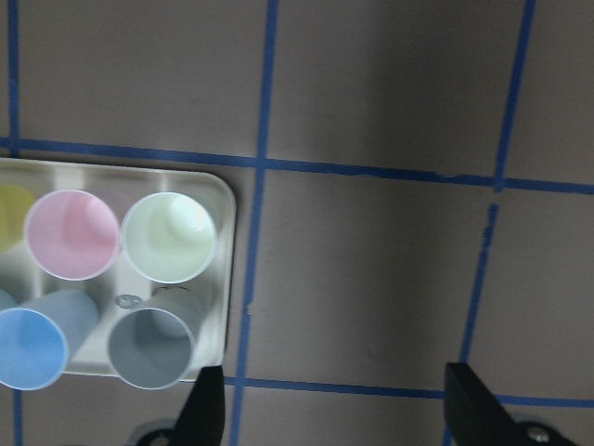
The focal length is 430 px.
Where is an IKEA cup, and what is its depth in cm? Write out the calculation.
Pixel: (44, 330)
Endpoints: (49, 294), (49, 385)
Apparent size = 385 - 294 = 91 px
True size ≈ 8.1 cm
Distance = focal length * true size / apparent size = 430 * 8.1 / 91 = 38.3 cm
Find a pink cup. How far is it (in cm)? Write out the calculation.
Pixel: (71, 231)
Endpoints: (71, 190), (71, 280)
Apparent size = 280 - 190 = 90 px
True size ≈ 7.8 cm
Distance = focal length * true size / apparent size = 430 * 7.8 / 90 = 37.3 cm
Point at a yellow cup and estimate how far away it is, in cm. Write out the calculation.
Pixel: (17, 199)
Endpoints: (17, 186), (17, 242)
Apparent size = 242 - 186 = 56 px
True size ≈ 5.4 cm
Distance = focal length * true size / apparent size = 430 * 5.4 / 56 = 41.5 cm
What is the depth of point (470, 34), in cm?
40.8
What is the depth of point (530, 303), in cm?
46.1
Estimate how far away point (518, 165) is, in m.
0.43
